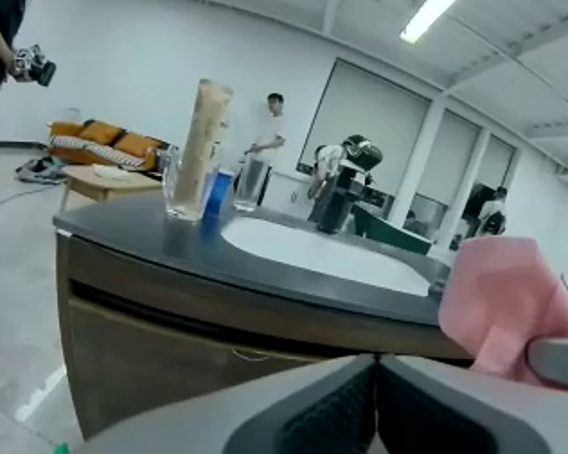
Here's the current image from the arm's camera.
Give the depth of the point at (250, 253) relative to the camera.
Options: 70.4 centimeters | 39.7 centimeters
39.7 centimeters
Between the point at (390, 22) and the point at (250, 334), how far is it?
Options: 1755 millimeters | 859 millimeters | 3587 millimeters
3587 millimeters
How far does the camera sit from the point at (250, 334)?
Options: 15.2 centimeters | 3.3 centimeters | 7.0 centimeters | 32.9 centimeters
32.9 centimeters
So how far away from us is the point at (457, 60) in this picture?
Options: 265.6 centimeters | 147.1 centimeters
265.6 centimeters
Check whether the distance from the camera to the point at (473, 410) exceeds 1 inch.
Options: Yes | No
Yes
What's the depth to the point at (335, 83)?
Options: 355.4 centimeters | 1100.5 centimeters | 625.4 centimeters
355.4 centimeters
